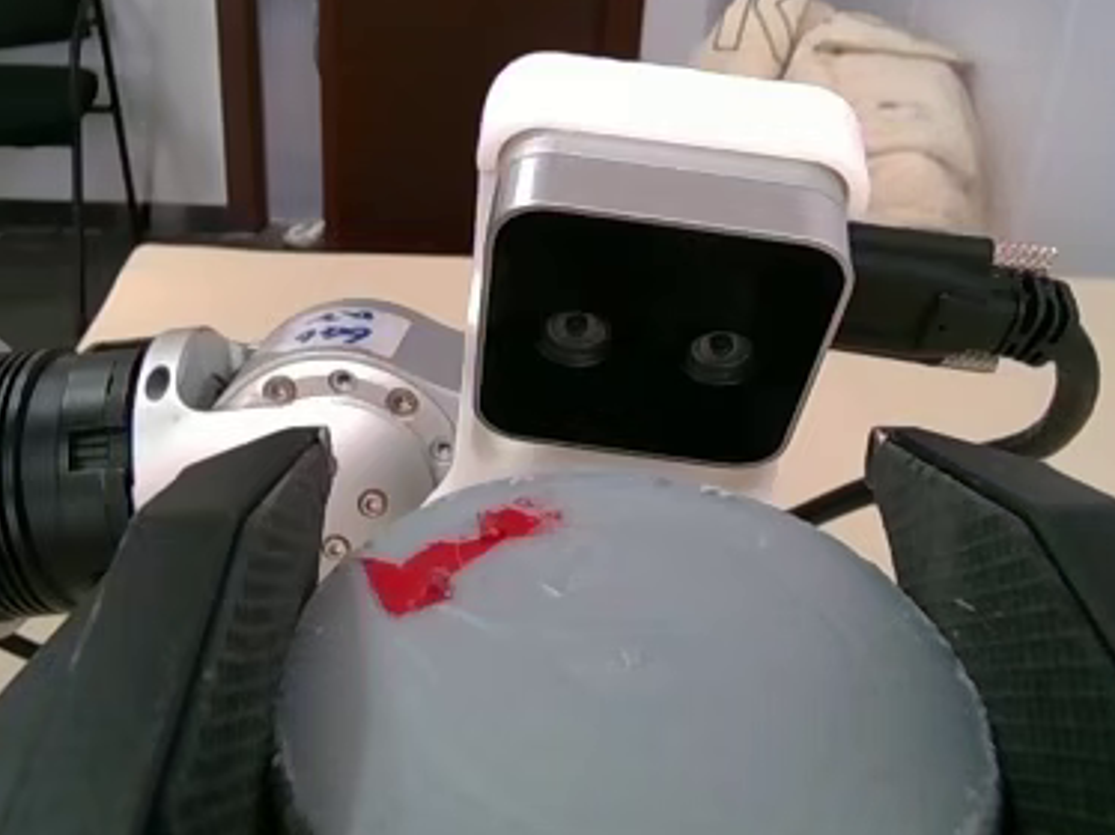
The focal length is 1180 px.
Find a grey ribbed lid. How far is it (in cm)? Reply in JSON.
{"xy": [642, 800], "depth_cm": 7.0}
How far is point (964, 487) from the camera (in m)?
0.09
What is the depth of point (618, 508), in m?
0.09
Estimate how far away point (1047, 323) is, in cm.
15.8
